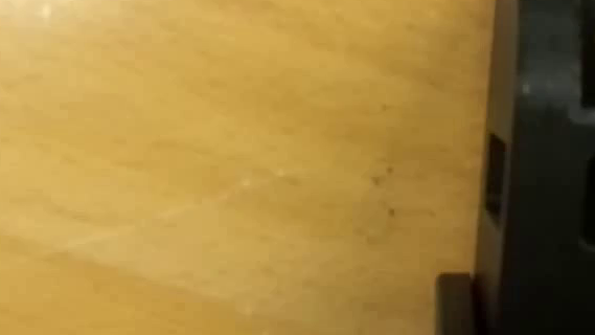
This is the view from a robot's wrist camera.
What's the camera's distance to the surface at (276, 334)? 17.5 centimetres.
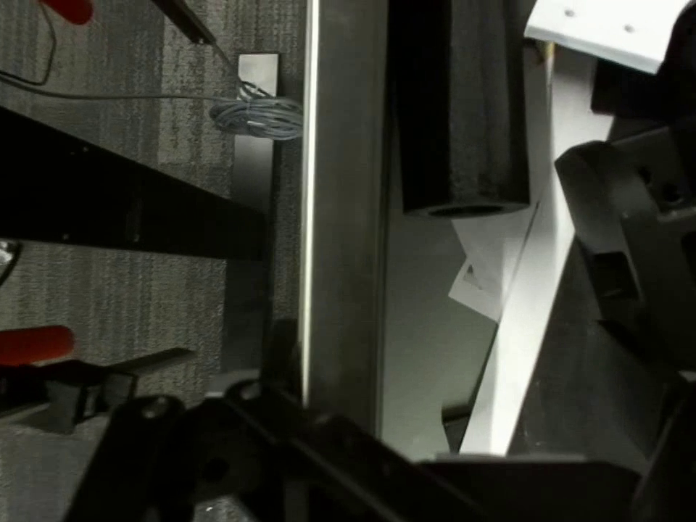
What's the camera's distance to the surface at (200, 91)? 96.1 centimetres.
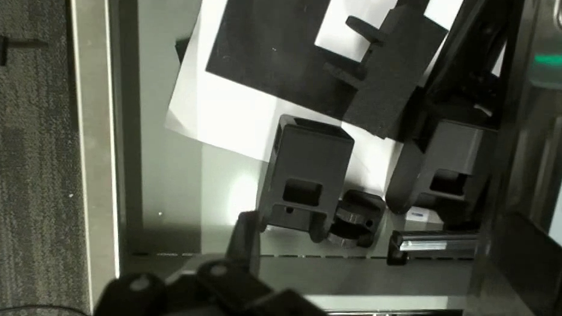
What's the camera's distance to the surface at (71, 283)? 111.4 centimetres.
